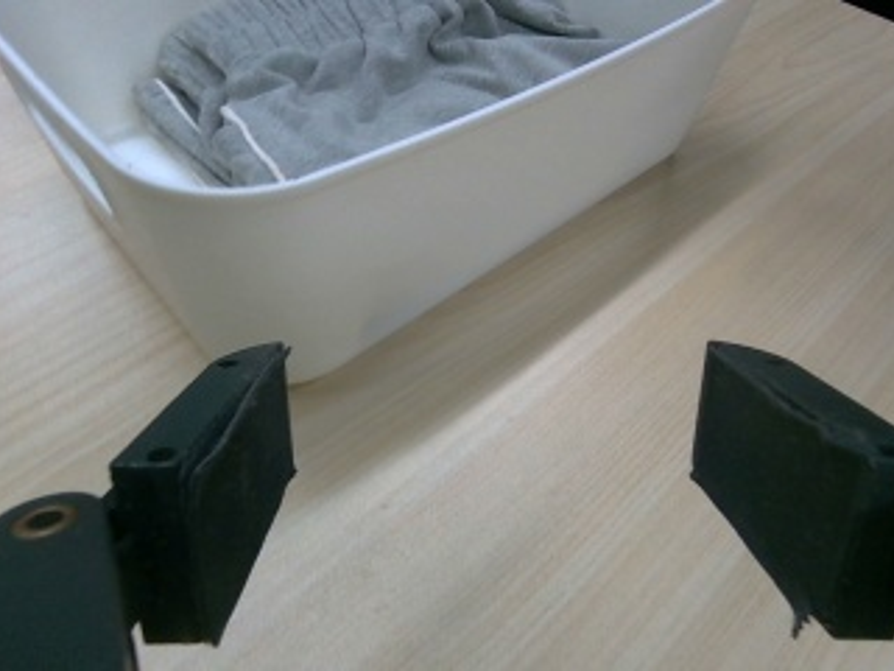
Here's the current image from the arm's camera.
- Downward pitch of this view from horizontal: 52 degrees
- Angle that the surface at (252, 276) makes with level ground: 82 degrees
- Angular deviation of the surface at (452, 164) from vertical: 7 degrees
